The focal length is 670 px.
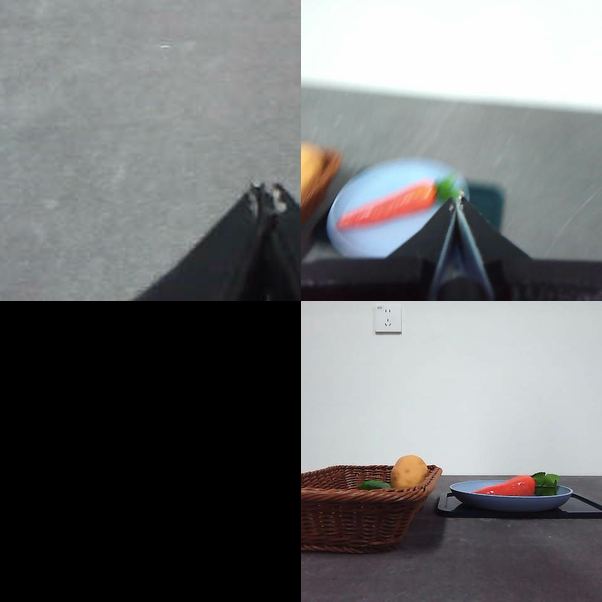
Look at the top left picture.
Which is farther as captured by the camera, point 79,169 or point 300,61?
point 300,61

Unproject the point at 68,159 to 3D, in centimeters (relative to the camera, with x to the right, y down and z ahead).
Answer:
(-3.9, 0.4, 34.1)

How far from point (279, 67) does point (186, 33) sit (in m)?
0.073

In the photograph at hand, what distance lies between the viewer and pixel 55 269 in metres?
0.290

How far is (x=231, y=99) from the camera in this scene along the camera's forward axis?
13.93 inches

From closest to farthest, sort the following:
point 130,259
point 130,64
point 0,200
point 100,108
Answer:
point 130,259 → point 0,200 → point 100,108 → point 130,64

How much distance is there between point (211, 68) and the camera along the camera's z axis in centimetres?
37.9

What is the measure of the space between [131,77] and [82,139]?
55mm

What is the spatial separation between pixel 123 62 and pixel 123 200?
0.379 feet

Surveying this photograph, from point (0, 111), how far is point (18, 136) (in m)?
0.028

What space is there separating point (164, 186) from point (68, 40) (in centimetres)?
15.9

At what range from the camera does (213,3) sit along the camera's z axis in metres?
0.438

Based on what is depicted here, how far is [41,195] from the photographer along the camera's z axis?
326 millimetres

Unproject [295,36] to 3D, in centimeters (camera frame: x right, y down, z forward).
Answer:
(8.6, -6.8, 38.9)

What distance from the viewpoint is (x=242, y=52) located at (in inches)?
15.24

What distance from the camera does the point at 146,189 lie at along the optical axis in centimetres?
31.4

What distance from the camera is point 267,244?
0.366 ft

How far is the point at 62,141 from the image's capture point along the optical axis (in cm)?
35.3

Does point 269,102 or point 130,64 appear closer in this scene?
point 269,102

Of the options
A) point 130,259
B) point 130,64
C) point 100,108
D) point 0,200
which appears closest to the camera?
point 130,259

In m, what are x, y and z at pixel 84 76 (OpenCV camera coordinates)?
(-0.038, -0.043, 0.397)

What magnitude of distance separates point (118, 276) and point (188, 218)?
0.038 m
